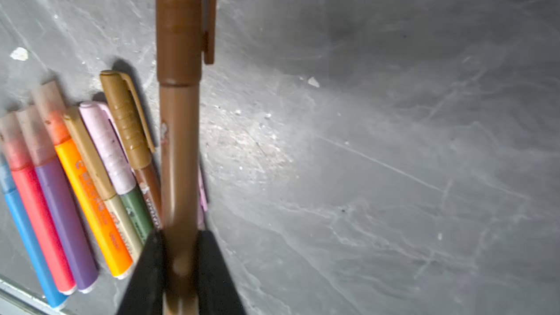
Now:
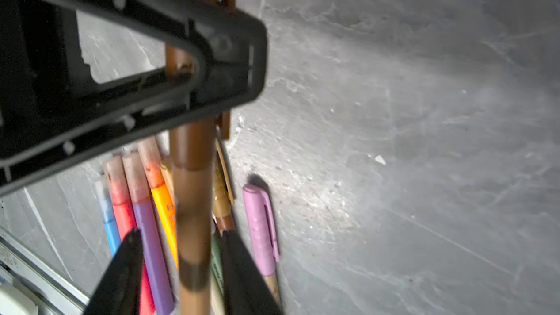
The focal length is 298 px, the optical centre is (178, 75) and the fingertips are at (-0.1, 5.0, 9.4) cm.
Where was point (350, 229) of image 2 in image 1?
[282, 164]
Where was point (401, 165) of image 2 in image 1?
[336, 85]
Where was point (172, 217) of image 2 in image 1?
[83, 177]
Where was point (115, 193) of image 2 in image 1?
[12, 156]
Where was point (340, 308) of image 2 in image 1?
[273, 250]
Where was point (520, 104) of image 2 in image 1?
[461, 1]
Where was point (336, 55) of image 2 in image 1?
out of view
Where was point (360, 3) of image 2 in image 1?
out of view
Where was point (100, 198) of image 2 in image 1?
out of view
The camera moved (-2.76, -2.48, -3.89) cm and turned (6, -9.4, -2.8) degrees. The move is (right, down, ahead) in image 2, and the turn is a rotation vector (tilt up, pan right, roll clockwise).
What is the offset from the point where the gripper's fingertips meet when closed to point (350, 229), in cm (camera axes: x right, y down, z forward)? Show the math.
Same point in image 1: (282, 164)
Lens distortion: small, but non-square pixels can throw off triangulation
Estimated depth: about 18.8 cm
Right of the camera: about 10.8 cm
Down from the camera: about 9.1 cm
Offset = (right, down, depth) - fingertips = (10.8, 9.1, 18.8) - (-0.1, 5.0, 9.4) = (10.9, 4.1, 9.4) cm
Is that point where the fingertips would close? no
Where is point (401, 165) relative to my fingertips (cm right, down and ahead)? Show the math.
Same point in image 1: (336, 85)
Lens distortion: small, but non-square pixels can throw off triangulation
Estimated depth: about 17.1 cm
Right of the camera: about 12.8 cm
Down from the camera: about 4.8 cm
Offset = (right, down, depth) - fingertips = (12.8, 4.8, 17.1) - (-0.1, 5.0, 9.4) = (12.9, -0.2, 7.7) cm
Is that point where the fingertips would close? no
